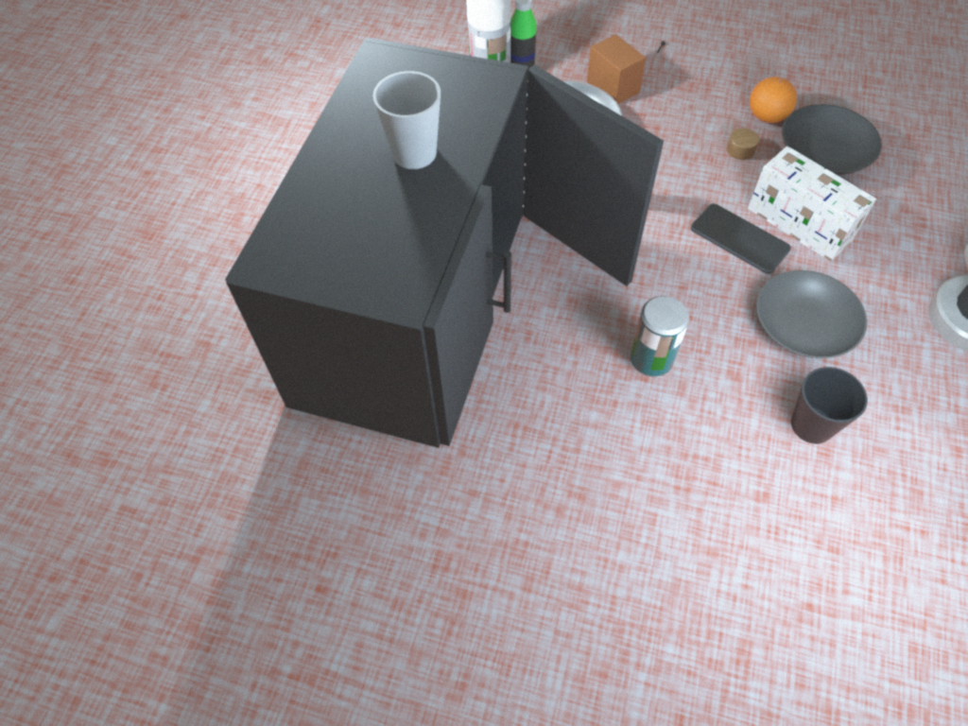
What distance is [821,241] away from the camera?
130.0 cm

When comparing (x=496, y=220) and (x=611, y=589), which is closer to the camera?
(x=611, y=589)

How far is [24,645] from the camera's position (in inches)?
40.11

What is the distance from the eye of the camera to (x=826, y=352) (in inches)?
47.56

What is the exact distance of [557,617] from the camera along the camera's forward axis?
3.361ft

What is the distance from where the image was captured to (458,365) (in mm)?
1074

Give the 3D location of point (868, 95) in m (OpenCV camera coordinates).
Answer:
(0.725, -0.504, 1.517)

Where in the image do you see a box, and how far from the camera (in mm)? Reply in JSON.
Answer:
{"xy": [615, 68], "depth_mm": 1454}

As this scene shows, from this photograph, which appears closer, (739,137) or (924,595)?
(924,595)

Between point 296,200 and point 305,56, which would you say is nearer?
point 296,200

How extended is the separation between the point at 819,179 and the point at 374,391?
2.563 ft

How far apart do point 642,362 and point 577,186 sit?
28.2 centimetres

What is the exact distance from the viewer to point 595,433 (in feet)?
3.803

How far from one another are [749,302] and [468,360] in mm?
474

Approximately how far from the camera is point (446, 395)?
41.07 inches

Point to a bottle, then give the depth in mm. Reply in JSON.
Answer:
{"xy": [523, 34], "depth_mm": 1467}

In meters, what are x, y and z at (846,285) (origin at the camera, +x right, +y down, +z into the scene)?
(0.562, -0.119, 1.246)

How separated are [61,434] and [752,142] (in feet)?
4.005

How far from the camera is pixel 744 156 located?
1428mm
